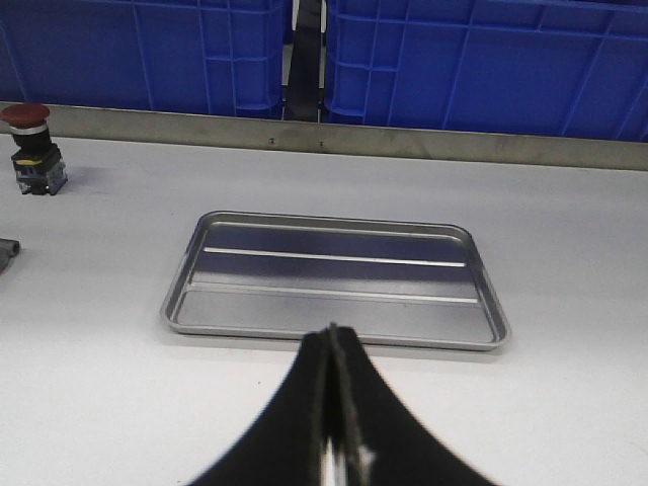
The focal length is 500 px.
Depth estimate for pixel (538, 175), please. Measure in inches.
The camera is 22.3 inches from pixel (538, 175).

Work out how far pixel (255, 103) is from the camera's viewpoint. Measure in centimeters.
Somewhere near 56.3 centimeters.

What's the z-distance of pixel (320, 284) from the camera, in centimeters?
Roughly 38.2 centimeters from the viewpoint.

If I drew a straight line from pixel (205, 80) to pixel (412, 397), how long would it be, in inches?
Best guess: 15.7 inches.

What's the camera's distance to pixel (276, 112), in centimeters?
58.0 centimeters from the camera.

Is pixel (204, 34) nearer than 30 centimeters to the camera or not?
No.

